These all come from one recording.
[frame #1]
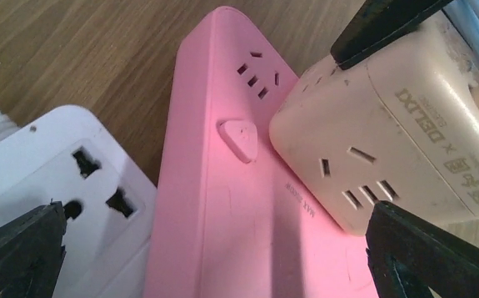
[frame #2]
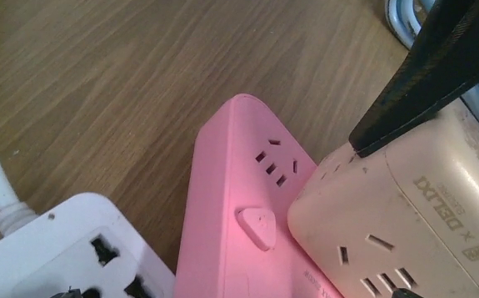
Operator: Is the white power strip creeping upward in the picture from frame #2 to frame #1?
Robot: yes
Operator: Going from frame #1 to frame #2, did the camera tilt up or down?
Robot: up
